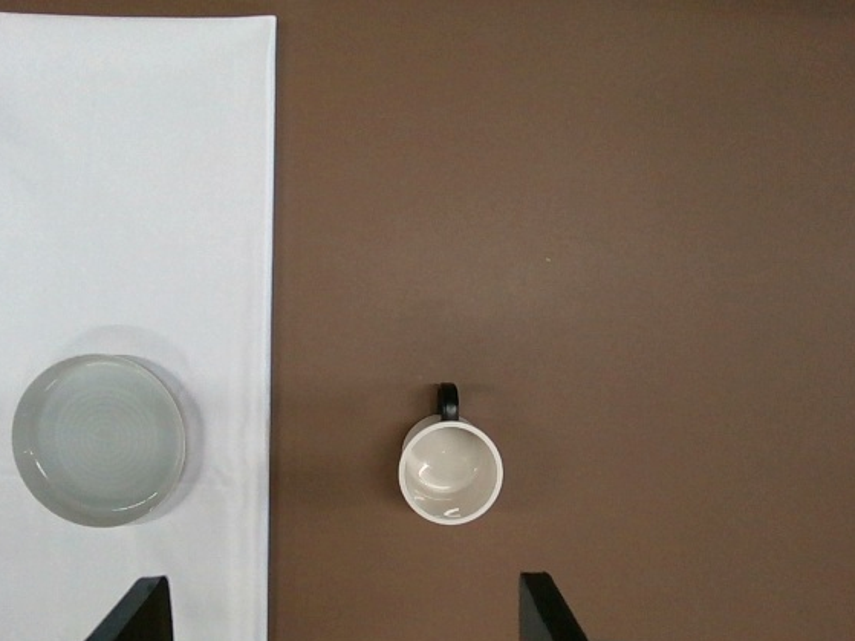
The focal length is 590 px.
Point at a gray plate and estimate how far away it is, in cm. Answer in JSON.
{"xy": [100, 438], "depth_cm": 62.5}
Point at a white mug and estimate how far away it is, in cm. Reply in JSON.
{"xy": [451, 470], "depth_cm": 62.0}
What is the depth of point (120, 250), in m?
0.616
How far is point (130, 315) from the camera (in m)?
0.620
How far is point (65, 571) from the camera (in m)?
0.644
